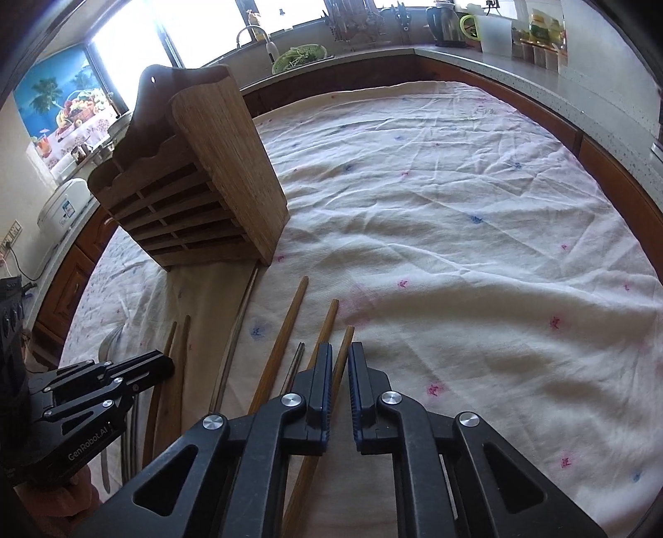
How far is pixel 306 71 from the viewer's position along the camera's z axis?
0.80 metres

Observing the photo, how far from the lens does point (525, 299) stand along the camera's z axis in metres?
0.12

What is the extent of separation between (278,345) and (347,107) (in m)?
0.39

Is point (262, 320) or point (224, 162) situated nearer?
point (224, 162)

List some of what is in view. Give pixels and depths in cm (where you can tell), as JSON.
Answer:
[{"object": "kitchen counter", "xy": [518, 70]}, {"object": "white cloth", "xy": [456, 231], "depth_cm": 15.8}]

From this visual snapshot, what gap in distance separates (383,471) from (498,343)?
0.282ft

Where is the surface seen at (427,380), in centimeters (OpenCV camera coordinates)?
(4.4, 4.8, 11.4)

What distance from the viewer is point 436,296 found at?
13.6 centimetres

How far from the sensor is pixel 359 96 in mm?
351

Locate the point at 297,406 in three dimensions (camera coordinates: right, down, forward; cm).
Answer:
(-1.3, 4.0, 7.6)

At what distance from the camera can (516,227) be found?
14.6cm

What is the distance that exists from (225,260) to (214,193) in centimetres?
7.9

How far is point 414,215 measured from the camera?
0.579 feet

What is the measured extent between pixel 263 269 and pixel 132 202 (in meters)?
0.13

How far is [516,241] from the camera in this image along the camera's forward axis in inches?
5.52

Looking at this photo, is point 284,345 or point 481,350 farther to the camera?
point 284,345

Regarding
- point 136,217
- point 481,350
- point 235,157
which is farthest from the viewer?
point 136,217

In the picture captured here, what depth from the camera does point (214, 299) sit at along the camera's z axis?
0.600 feet
